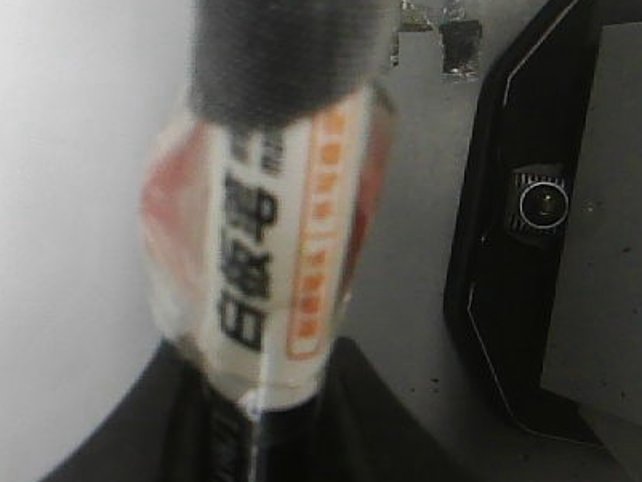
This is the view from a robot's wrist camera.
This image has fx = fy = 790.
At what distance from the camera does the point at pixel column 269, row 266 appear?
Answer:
Approximately 94 mm.
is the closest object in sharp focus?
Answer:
not really, the object up close looks blurry.
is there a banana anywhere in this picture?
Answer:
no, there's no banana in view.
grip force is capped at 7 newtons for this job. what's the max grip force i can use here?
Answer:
you can use up to 7 newtons.
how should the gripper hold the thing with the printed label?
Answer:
keep a gentle but steady grip so it doesn't slip or get its wrapping crushed.
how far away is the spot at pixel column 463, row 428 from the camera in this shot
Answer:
Approximately 957 mm.
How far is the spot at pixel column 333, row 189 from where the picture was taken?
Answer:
Approximately 92 mm.
